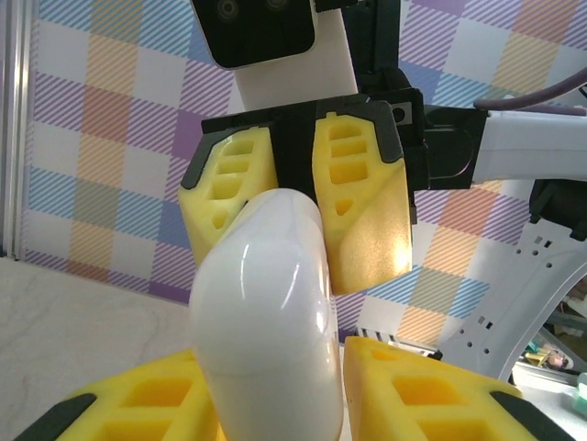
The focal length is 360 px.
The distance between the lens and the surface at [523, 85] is 24.6 in.
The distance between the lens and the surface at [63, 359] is 18.5 in.
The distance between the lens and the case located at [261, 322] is 2.0 in.
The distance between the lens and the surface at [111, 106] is 25.9 in.
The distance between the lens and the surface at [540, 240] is 14.7 in.
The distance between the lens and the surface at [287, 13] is 5.1 in.
